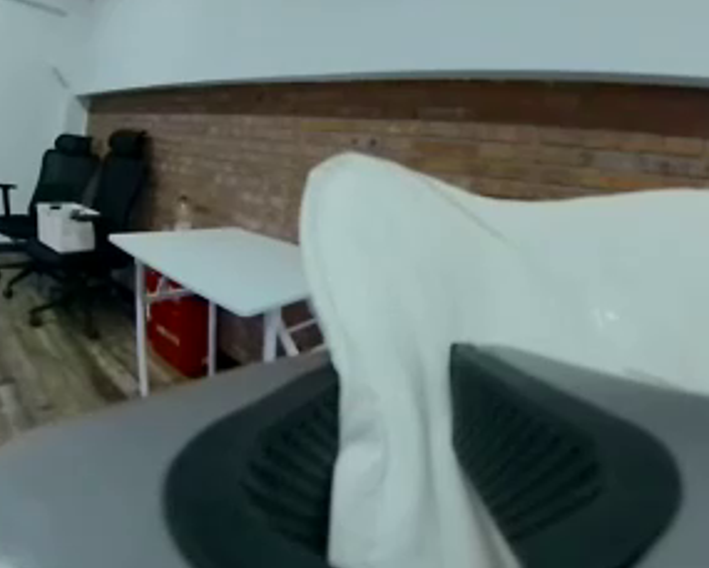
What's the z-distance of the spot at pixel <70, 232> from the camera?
About 193 centimetres.
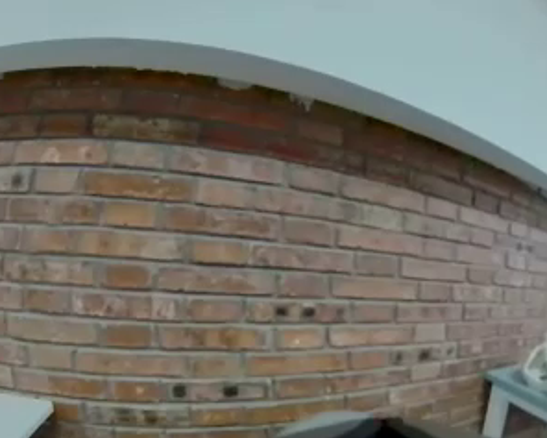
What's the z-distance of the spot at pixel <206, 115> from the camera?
About 62 centimetres.
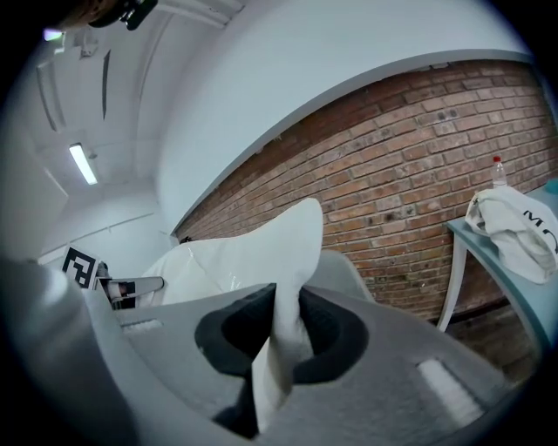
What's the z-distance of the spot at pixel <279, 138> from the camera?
About 69 centimetres.
